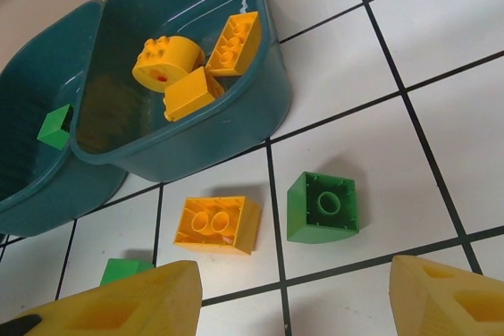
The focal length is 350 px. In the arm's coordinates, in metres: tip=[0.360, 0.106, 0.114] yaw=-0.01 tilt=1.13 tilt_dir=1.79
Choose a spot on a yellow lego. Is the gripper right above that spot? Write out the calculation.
Yellow lego: pixel (217, 223)
Spot straight below the gripper: (387, 329)
Gap right in the image ≈ -0.090 m
Gap up in the image ≈ 0.063 m
Image right, in the arm's axes = (cos(yaw), sin(yaw)) = (cos(-0.01), sin(-0.01)) = (1.000, -0.010)
Image up, in the arm's axes = (-sin(yaw), cos(yaw)) = (0.010, 1.000)
Move = gap right · image right + gap up · image up = -0.090 · (1.000, -0.010) + 0.063 · (0.010, 1.000) = (-0.089, 0.064) m
Goal = tip + move = (0.360, 0.106) + (-0.089, 0.064) = (0.271, 0.170) m
Distance to move = √((-0.089)² + 0.064²) = 0.110 m
Lined up (within 0.02 m)? 0.110 ≥ 0.02, so no
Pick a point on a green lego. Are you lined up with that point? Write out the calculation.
Green lego: pixel (323, 207)
Spot straight below the gripper: (387, 329)
Gap right in the image ≈ -0.021 m
Gap up in the image ≈ 0.061 m
Image right, in the arm's axes = (cos(yaw), sin(yaw)) = (cos(-0.01), sin(-0.01)) = (1.000, -0.010)
Image up, in the arm's axes = (-sin(yaw), cos(yaw)) = (0.010, 1.000)
Move = gap right · image right + gap up · image up = -0.021 · (1.000, -0.010) + 0.061 · (0.010, 1.000) = (-0.020, 0.061) m
Goal = tip + move = (0.360, 0.106) + (-0.020, 0.061) = (0.340, 0.167) m
Distance to move = √((-0.020)² + 0.061²) = 0.064 m
Lined up (within 0.02 m)? 0.064 ≥ 0.02, so no
